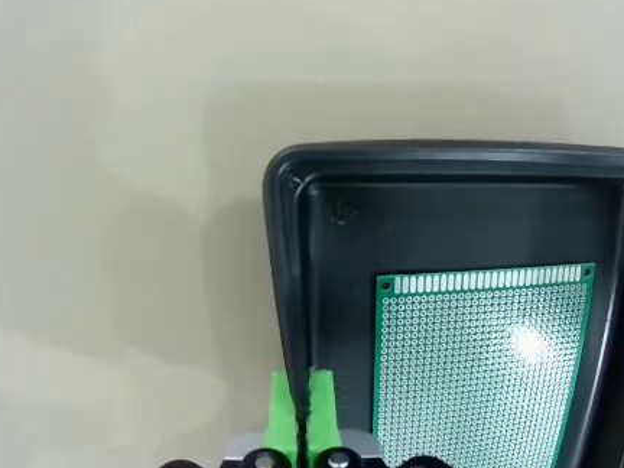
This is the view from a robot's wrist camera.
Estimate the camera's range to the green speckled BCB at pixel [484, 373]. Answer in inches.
Estimated at 6.7 inches.

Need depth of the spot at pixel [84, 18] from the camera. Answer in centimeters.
The depth is 13.4 centimeters.

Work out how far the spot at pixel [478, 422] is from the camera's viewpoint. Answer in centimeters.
The camera is 17.4 centimeters from the spot at pixel [478, 422].

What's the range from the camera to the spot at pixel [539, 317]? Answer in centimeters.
Somewhere near 16.7 centimeters.

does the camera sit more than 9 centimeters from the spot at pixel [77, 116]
Yes

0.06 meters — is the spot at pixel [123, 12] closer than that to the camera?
No

